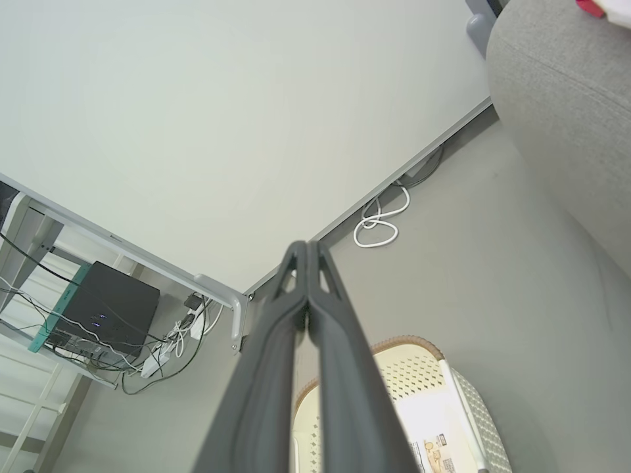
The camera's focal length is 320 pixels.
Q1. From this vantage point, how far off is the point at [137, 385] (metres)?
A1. Around 1.60 metres.

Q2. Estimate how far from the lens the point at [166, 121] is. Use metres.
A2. Around 0.68 metres.

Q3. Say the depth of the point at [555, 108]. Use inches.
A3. Around 10 inches.

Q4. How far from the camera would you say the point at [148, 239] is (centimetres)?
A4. Around 90 centimetres.

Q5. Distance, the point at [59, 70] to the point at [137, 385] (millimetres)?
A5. Around 1533 millimetres.

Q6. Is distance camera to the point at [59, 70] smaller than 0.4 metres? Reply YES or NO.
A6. NO.

